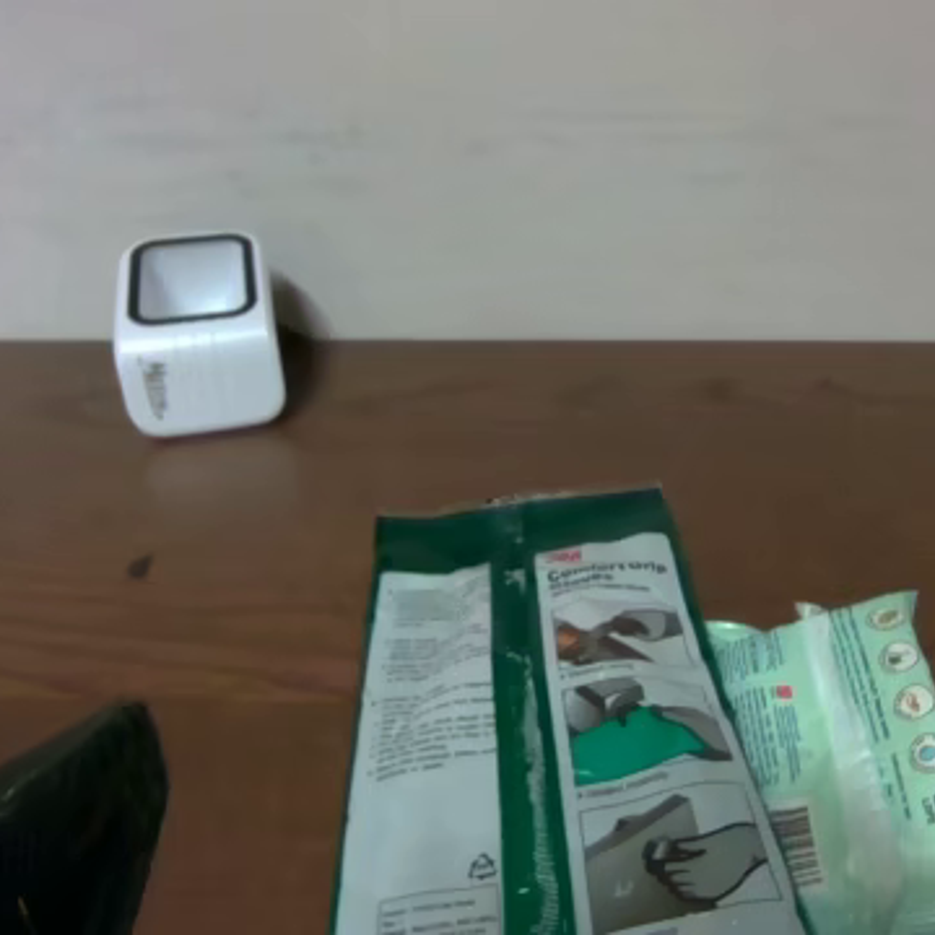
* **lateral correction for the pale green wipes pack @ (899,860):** Right
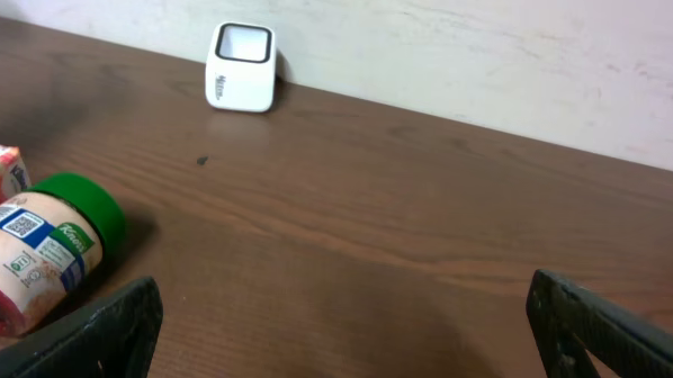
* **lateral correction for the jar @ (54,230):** Left
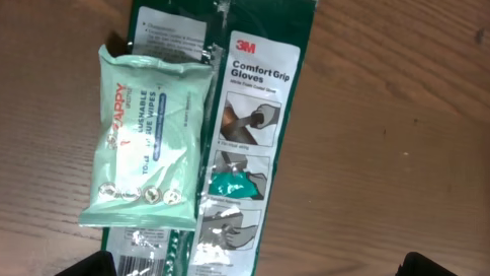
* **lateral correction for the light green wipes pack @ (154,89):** Left
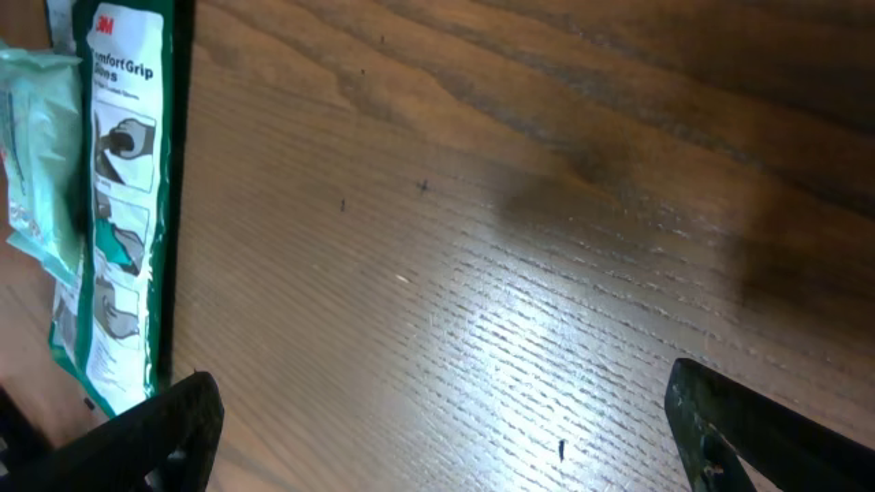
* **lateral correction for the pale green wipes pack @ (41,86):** Left
